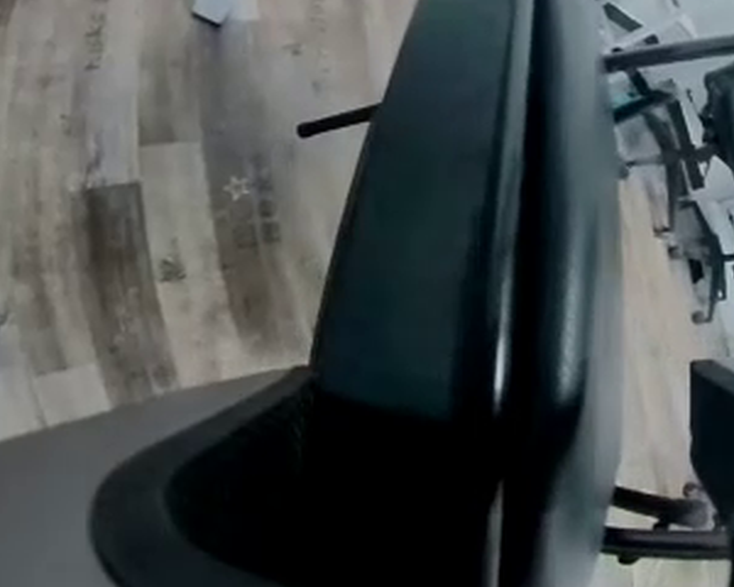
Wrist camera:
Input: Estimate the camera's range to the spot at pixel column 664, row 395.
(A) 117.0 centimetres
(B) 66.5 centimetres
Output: A
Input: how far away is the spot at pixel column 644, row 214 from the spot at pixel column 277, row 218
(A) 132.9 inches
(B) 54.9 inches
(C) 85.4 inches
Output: B
